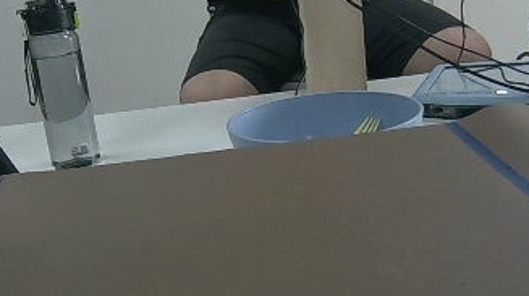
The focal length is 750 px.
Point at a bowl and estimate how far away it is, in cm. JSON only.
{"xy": [321, 114], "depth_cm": 83.9}
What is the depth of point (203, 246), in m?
0.471
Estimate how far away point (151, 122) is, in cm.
123.8
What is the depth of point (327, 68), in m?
1.230
